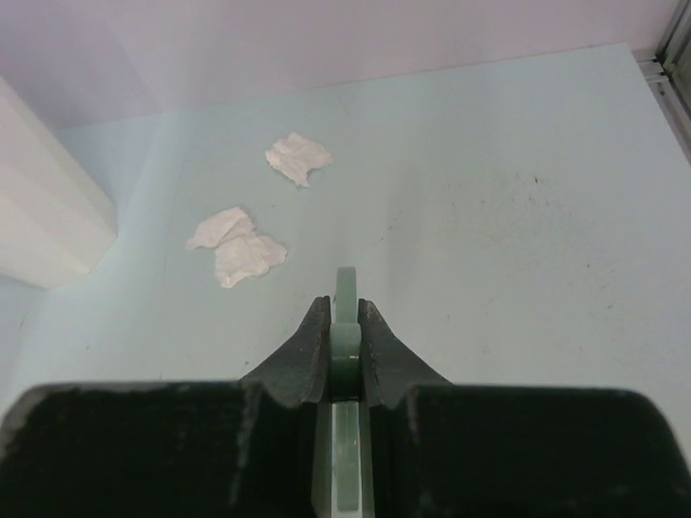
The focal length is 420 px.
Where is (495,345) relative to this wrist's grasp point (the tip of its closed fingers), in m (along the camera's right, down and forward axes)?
(0.148, 0.068, 0.277)

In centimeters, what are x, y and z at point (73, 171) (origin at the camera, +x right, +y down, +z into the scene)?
(-35.3, -11.6, 53.3)

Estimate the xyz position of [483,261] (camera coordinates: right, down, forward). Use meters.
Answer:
(0.149, -0.001, 0.475)

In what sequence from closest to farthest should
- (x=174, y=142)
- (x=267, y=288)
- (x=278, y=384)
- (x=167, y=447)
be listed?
(x=167, y=447) → (x=278, y=384) → (x=267, y=288) → (x=174, y=142)

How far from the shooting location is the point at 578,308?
1.410ft

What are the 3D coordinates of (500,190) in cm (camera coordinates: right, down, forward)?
(18.4, -8.8, 51.8)

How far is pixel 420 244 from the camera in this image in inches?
19.75

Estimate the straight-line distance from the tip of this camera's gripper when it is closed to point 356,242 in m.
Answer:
0.373

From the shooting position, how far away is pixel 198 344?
49.2 cm

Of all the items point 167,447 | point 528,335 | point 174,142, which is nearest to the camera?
point 167,447

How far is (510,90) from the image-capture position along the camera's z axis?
0.600m

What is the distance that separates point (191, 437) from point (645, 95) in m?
0.698

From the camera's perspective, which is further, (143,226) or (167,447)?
(143,226)

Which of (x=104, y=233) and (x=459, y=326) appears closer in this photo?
(x=459, y=326)

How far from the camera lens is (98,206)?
0.578 metres

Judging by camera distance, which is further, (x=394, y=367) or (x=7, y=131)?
(x=7, y=131)

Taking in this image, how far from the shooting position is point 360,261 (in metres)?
0.505

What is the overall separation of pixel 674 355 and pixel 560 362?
101 millimetres

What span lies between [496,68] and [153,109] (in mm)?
566

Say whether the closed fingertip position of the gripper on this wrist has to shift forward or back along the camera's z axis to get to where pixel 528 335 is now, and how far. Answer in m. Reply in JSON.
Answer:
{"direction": "forward", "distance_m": 0.276}

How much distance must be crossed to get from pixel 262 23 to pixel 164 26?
0.466ft

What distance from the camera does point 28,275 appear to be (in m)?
0.540

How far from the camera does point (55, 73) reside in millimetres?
665

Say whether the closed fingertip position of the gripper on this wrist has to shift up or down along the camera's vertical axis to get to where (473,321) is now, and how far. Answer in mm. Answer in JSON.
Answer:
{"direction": "down", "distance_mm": 45}

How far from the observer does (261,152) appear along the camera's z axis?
2.066 ft

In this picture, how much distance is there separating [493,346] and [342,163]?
1.038ft

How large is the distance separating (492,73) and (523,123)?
11.2 cm
